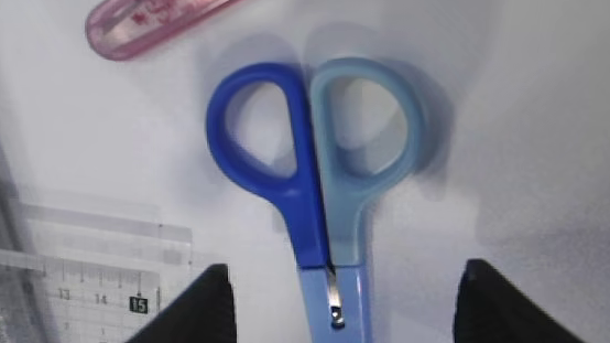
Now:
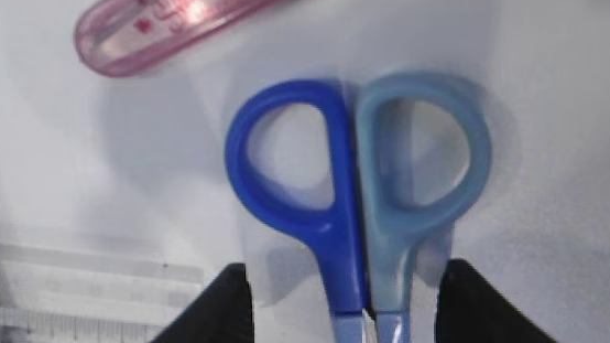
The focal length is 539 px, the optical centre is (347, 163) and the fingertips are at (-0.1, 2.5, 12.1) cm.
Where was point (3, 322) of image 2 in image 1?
[25, 266]
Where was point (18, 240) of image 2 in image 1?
[38, 201]
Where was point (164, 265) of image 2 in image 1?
[159, 225]
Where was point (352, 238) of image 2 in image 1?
[313, 201]
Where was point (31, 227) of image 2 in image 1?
[49, 190]
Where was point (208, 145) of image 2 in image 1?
[191, 119]
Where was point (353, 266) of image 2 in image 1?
[314, 226]
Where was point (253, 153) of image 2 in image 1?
[230, 126]
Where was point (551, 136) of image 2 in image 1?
[477, 111]
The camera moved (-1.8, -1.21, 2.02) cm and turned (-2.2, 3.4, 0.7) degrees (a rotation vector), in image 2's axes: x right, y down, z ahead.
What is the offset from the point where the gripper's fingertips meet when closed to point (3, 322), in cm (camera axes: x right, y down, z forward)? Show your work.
Same point in image 1: (25, 266)
Lens distortion: small
Corrected for the turn = (25, 266) rotated by (2.2, -3.4, -0.7) degrees = (-16, 252)
Disparity in y = 252 − 322 = -70 px
Pixels from centre = 252 − 163 = 89 px
Depth = (focal length × move down − pixels from centre × move ahead) ÷ disparity = (539 × (-1.21) − 89 × 2.02) ÷ (-70) = (-652.19 − 179.78) ÷ (-70) = -831.97 ÷ (-70) = 11.9 cm
Right of the camera = (x − centre x) × depth ÷ focal length = (3 − 347) × 11.9 ÷ 539 = -7.6 cm
Down from the camera = (y − centre y) × depth ÷ focal length = (322 − 163) × 11.9 ÷ 539 = 3.5 cm
Offset = (right, down, depth) − fingertips = (-7.6, 3.5, 11.9) − (-0.1, 2.5, 12.1) = (-7.5, 1.0, -0.2) cm
Between the fingers? no
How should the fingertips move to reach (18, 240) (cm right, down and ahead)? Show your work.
Same point in image 1: (38, 201)
Lens distortion: small
Corrected for the turn = (38, 201) rotated by (2.2, -3.4, -0.7) degrees = (-5, 185)
Disparity in y = 185 − 240 = -55 px
Pixels from centre = 185 − 163 = 22 px
Depth = (focal length × move down − pixels from centre × move ahead) ÷ disparity = (539 × (-1.21) − 22 × 2.02) ÷ (-55) = (-652.19 − 44.44) ÷ (-55) = -696.63 ÷ (-55) = 12.7 cm
Right of the camera = (x − centre x) × depth ÷ focal length = (18 − 347) × 12.7 ÷ 539 = -7.8 cm
Down from the camera = (y − centre y) × depth ÷ focal length = (240 − 163) × 12.7 ÷ 539 = 1.8 cm
Offset = (right, down, depth) − fingertips = (-7.8, 1.8, 12.7) − (-0.1, 2.5, 12.1) = (-7.7, -0.7, 0.6) cm
Between the fingers? no
